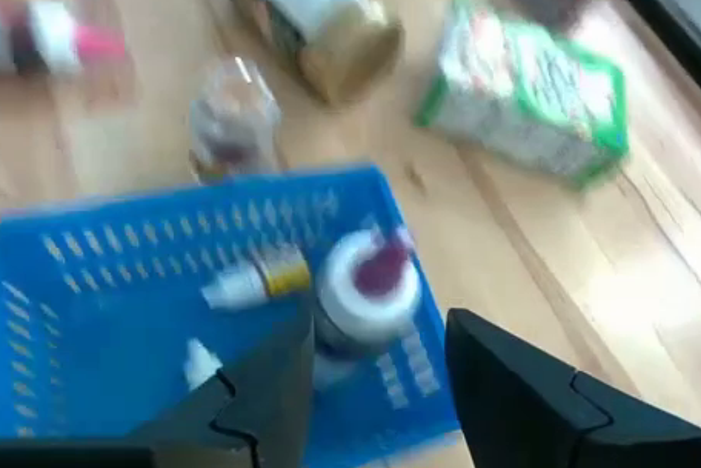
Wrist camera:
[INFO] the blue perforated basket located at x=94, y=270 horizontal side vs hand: left
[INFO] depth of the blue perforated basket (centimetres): 20
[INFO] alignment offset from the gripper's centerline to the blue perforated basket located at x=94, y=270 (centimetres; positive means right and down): (-11, 2)
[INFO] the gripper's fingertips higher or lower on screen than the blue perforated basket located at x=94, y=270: lower
